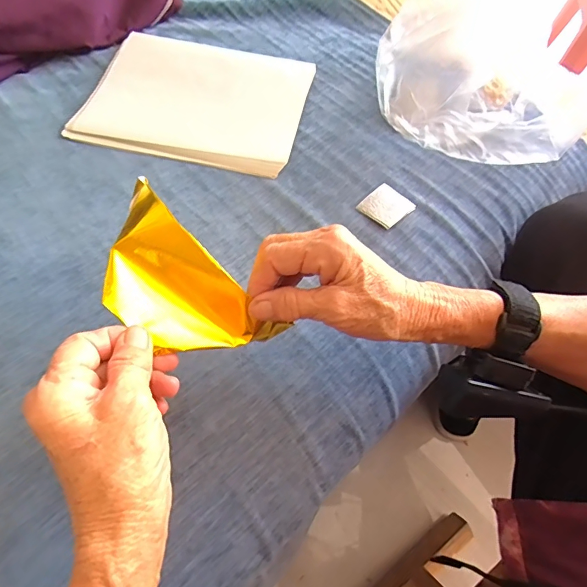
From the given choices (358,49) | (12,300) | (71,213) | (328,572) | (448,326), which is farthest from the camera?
(328,572)

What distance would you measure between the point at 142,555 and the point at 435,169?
428 mm

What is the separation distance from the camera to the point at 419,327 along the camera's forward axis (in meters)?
0.278

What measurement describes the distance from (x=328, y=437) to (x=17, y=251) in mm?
330

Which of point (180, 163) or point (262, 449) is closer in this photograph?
point (262, 449)

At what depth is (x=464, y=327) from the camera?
0.282 m

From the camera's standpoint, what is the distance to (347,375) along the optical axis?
35.3cm

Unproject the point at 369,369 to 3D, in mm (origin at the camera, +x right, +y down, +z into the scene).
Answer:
(64, 64, 358)

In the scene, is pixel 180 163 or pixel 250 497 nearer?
pixel 250 497

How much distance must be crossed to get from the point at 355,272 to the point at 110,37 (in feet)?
1.720

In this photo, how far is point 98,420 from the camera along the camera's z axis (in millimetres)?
210

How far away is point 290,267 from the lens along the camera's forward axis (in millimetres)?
272

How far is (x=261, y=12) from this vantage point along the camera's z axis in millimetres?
604

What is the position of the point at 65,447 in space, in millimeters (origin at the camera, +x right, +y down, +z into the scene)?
(-109, 74, 204)

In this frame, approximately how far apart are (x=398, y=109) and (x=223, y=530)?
437 millimetres

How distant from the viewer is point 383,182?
17.62 inches

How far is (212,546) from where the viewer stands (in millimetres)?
292

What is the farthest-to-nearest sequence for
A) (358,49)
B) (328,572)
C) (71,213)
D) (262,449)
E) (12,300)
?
(328,572) > (358,49) > (71,213) > (12,300) > (262,449)

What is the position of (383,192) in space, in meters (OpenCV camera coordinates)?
(0.093, -0.104, 0.437)

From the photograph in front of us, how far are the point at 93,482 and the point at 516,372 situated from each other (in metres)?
0.255

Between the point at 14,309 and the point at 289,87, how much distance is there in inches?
14.78

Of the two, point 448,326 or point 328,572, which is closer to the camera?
point 448,326

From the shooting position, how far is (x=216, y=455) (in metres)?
0.312
